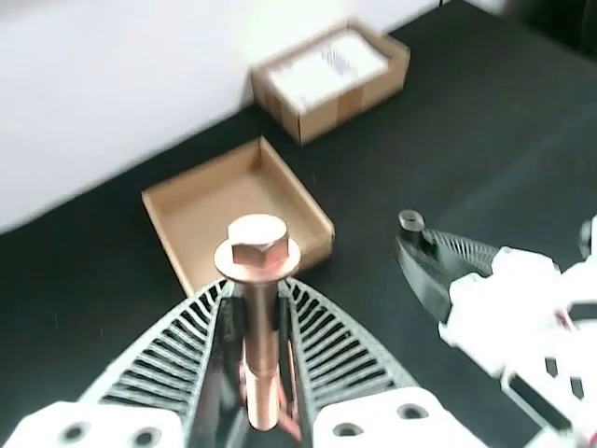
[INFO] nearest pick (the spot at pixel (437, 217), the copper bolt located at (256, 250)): copper bolt located at (256, 250)
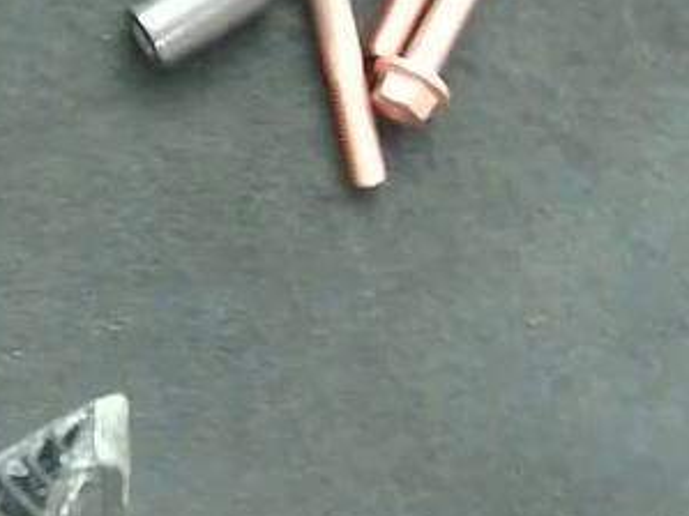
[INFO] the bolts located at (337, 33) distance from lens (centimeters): 26
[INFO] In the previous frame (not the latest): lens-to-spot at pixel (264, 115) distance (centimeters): 69
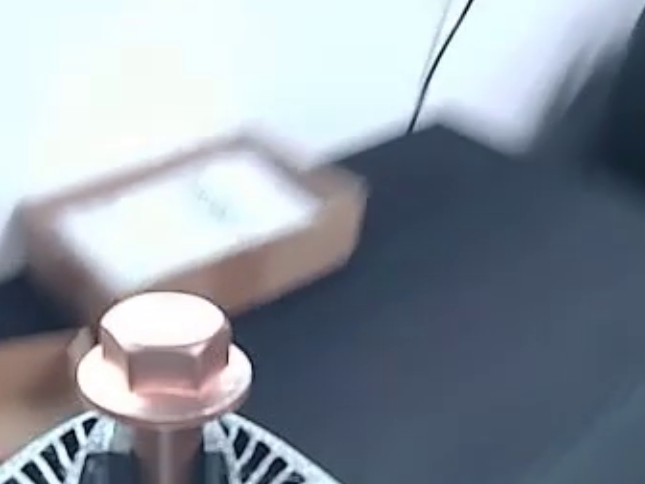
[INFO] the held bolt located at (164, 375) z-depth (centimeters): 11
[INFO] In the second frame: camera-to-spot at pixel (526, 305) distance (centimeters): 29
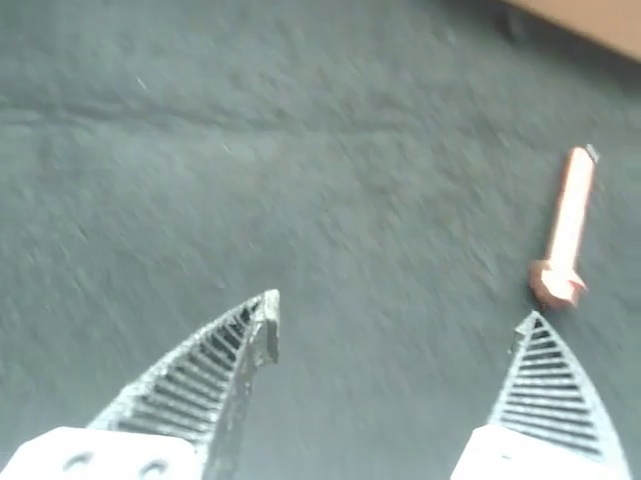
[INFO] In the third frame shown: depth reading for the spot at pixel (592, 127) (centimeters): 107
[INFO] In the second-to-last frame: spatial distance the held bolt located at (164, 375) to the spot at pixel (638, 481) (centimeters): 47
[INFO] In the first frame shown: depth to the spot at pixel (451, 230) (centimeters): 55
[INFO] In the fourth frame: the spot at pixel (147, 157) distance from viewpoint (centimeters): 20
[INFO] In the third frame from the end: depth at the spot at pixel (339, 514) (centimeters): 27
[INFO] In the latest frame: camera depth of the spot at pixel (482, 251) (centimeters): 21
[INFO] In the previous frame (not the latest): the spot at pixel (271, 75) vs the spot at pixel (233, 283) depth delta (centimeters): 9
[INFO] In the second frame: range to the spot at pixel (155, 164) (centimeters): 26
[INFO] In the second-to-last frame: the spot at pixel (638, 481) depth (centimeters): 52
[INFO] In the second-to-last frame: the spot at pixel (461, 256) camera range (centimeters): 69
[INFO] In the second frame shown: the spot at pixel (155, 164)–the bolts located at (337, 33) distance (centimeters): 5
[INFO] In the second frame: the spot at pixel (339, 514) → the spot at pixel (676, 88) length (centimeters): 15
